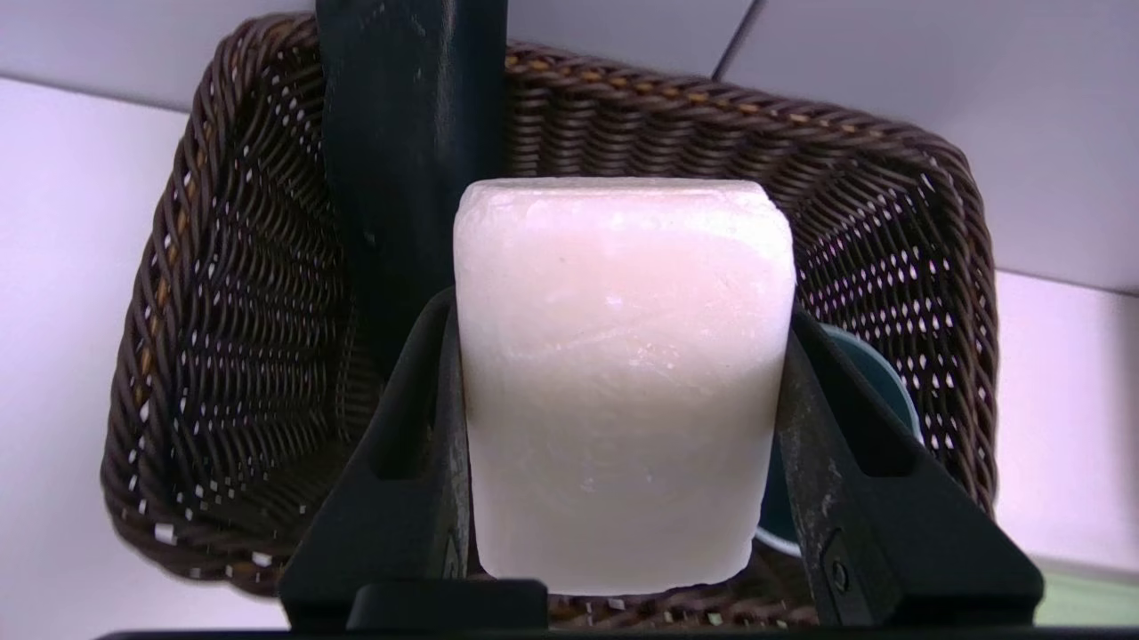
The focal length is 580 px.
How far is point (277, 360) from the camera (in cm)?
24.0
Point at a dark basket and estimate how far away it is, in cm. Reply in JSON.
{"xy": [246, 388], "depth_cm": 22.0}
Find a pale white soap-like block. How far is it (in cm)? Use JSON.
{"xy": [626, 272], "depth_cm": 10.3}
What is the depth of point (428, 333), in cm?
11.4
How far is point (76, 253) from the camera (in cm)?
28.8
